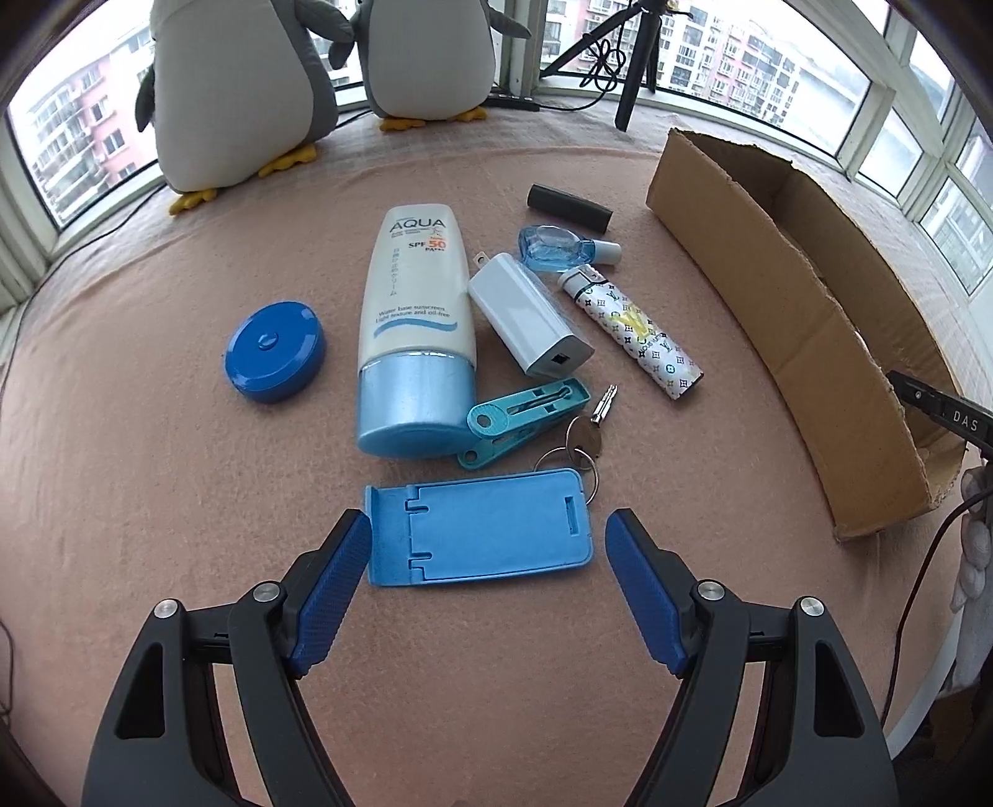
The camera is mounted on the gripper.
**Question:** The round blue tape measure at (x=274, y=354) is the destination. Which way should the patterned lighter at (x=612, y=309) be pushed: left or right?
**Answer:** left

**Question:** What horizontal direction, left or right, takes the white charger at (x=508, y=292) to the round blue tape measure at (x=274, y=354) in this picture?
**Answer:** left

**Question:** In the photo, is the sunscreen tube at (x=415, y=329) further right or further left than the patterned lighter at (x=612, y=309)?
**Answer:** left

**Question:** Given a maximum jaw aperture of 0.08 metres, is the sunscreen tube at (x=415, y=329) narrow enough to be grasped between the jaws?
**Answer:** yes

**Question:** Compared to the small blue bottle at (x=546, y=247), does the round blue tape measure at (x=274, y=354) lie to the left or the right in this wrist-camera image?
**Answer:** left

